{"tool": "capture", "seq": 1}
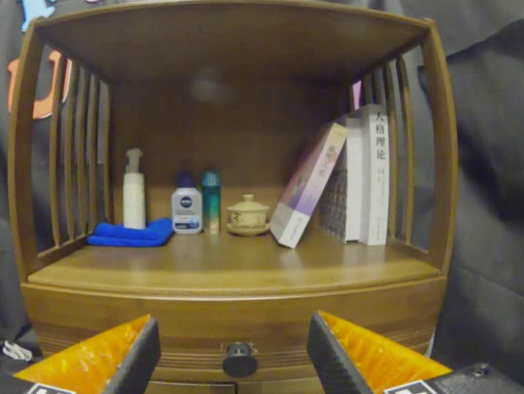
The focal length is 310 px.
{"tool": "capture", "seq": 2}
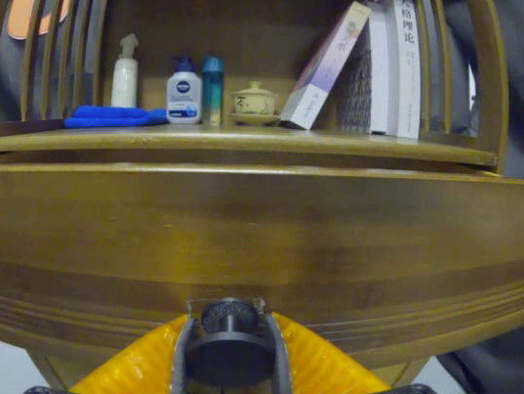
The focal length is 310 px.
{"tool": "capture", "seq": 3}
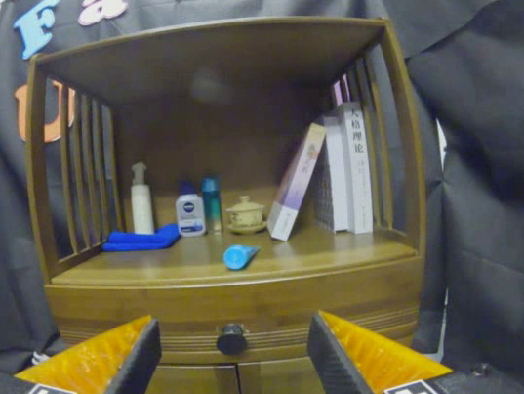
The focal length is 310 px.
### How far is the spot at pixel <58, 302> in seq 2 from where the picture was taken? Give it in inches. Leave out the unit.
5.6

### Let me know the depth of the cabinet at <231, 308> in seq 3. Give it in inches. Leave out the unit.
14.8

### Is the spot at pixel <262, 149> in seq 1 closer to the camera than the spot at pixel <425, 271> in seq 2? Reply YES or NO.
NO

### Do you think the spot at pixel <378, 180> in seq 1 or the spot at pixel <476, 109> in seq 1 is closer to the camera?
spot at pixel <378, 180> in seq 1

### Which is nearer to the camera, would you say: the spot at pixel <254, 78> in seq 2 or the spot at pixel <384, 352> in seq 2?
spot at pixel <384, 352> in seq 2

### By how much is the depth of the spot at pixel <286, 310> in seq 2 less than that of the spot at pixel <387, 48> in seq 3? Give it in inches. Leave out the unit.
10.2

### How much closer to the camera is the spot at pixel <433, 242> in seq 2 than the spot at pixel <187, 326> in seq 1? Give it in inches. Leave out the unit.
6.1

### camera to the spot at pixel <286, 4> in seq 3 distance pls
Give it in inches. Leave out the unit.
37.9

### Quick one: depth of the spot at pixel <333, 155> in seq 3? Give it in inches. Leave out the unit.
23.2

